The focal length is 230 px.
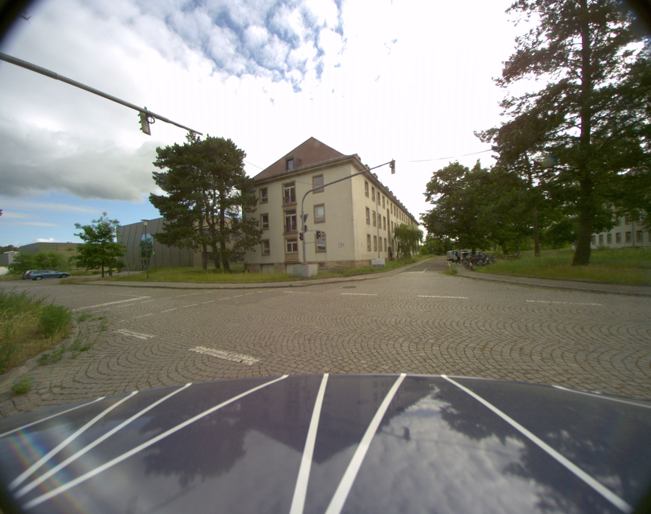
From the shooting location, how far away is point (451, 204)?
2627 cm

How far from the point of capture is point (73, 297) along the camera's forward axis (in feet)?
41.9

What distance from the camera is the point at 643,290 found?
816cm

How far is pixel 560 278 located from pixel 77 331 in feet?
59.9

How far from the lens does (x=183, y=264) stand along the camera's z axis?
39519 mm

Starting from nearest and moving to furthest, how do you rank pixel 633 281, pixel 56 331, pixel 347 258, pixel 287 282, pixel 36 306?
pixel 56 331 → pixel 36 306 → pixel 633 281 → pixel 287 282 → pixel 347 258

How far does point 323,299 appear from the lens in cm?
899

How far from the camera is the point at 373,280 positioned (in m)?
16.4

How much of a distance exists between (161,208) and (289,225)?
14.1 metres

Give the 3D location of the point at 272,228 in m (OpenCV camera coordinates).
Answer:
(-7.20, -4.09, 30.15)

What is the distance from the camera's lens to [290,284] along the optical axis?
1496 cm

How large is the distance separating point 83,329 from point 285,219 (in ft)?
78.6

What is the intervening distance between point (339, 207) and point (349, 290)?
15846 millimetres

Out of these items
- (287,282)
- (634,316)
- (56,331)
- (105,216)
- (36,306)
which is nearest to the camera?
(56,331)

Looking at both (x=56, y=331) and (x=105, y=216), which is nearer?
(x=56, y=331)

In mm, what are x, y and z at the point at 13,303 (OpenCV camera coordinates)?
(-8877, 1244, 6473)

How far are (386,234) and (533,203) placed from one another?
25463mm

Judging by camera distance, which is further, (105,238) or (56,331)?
(105,238)

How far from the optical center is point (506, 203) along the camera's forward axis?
506 inches

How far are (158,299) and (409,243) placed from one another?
1472 inches

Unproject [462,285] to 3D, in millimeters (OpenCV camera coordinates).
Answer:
(6806, 1305, 11484)

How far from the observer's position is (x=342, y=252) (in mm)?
25515

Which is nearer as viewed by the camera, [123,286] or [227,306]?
[227,306]
